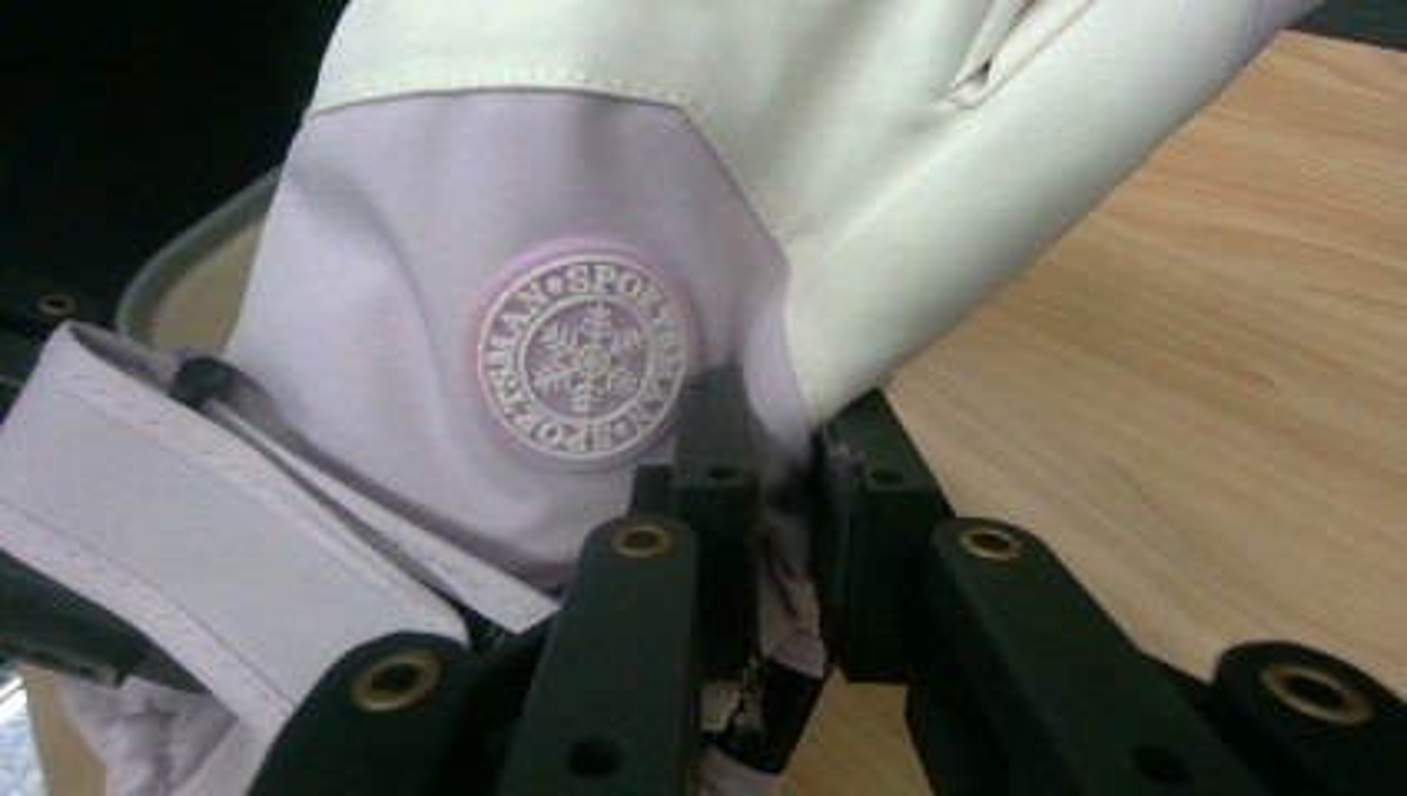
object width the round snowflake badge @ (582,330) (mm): 25
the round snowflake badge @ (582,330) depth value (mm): 87
